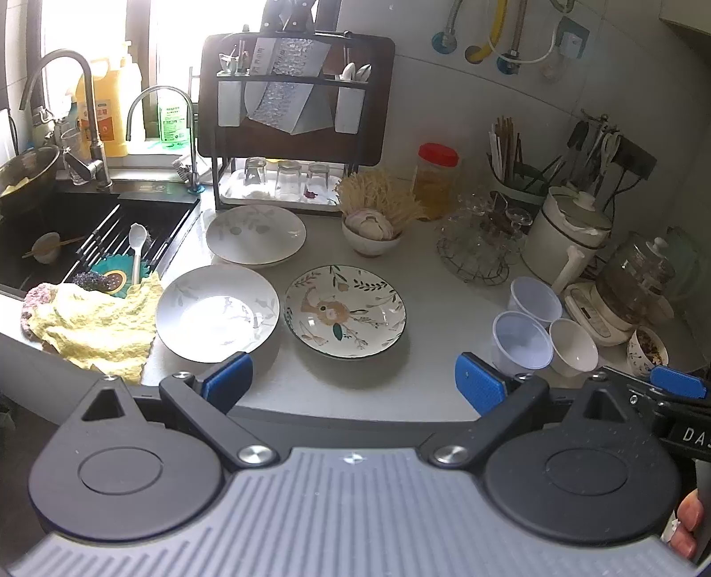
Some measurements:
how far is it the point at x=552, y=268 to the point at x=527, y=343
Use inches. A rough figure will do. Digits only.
9
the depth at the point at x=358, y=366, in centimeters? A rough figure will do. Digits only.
46
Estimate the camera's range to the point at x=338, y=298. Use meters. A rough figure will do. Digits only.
0.53
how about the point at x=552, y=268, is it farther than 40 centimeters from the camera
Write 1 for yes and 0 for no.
1
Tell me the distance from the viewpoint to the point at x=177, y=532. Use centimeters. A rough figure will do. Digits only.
4
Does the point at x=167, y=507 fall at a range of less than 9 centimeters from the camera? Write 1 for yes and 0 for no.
1
